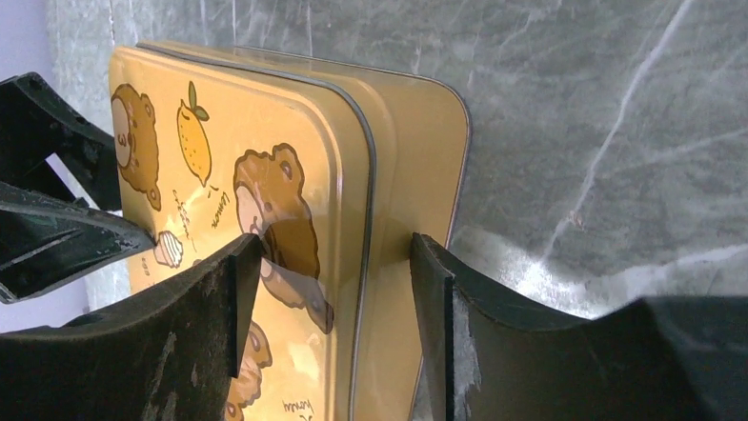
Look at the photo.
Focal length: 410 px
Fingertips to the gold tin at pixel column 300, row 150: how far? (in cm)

Close to 4 cm.

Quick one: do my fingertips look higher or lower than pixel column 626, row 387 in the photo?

In the photo, the fingertips appear higher than pixel column 626, row 387.

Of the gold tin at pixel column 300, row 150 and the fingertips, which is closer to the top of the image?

The gold tin at pixel column 300, row 150 is nearer the top of the image than the fingertips.

